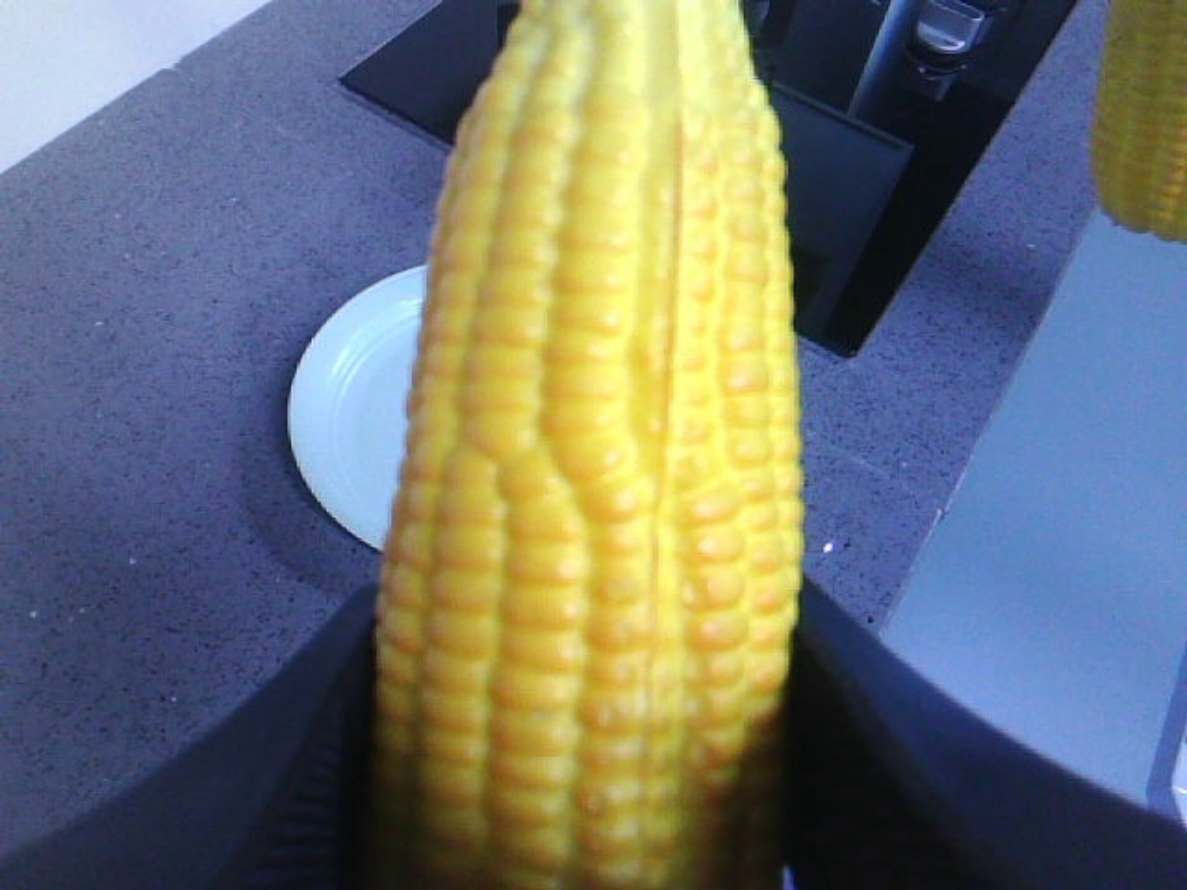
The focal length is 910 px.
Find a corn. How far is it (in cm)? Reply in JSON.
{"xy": [596, 547], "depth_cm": 8.4}
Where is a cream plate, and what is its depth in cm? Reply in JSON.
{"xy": [347, 394], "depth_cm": 50.5}
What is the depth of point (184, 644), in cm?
43.6
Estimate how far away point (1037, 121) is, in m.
0.68
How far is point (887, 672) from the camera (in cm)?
8.9
